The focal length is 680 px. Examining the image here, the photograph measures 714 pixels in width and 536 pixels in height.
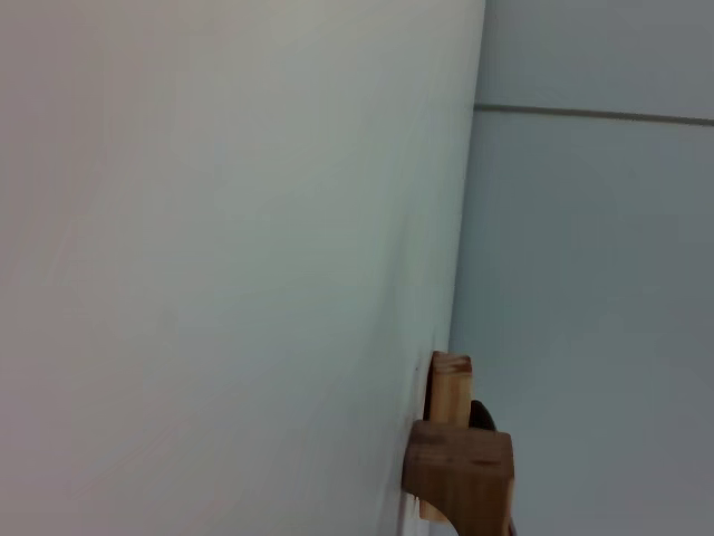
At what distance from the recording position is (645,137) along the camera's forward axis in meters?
0.432

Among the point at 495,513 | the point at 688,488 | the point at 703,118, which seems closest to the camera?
the point at 495,513

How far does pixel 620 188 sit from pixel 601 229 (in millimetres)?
29

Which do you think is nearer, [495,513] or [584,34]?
[495,513]

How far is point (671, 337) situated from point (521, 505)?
176mm

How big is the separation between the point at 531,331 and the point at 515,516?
0.159 m

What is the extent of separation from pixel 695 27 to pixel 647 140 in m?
0.070

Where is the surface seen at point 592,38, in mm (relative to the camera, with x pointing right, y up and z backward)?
(150, 144, -424)

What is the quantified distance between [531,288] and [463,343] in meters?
0.065

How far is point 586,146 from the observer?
443 mm

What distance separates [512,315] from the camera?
489 millimetres

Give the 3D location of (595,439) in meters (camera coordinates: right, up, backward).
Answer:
(0.179, -0.123, -0.499)

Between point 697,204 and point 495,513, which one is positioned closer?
point 495,513

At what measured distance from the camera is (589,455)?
1.657 feet

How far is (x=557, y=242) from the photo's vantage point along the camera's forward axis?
1.527 feet

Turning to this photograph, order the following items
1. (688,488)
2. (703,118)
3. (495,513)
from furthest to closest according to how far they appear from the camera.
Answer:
(688,488), (703,118), (495,513)

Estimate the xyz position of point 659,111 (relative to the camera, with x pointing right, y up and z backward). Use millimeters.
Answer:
(192, 99, -425)

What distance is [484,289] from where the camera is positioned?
0.489 meters

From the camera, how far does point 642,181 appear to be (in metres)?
0.440

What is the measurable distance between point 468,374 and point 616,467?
0.308 meters

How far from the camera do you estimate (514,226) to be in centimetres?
47.0

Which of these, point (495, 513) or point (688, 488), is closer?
point (495, 513)

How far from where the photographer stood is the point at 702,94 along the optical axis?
0.416 m
